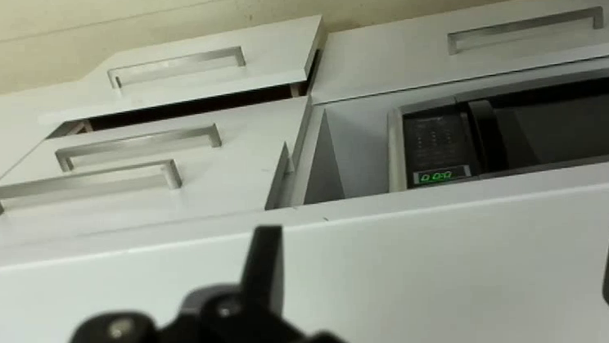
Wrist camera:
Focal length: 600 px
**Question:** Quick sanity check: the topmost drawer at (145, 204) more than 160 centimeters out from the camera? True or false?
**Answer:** False.

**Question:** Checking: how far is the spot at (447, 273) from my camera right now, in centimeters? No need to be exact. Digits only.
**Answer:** 57

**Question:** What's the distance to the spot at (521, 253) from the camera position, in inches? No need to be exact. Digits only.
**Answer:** 22

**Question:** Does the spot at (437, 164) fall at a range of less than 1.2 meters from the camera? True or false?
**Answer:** True.

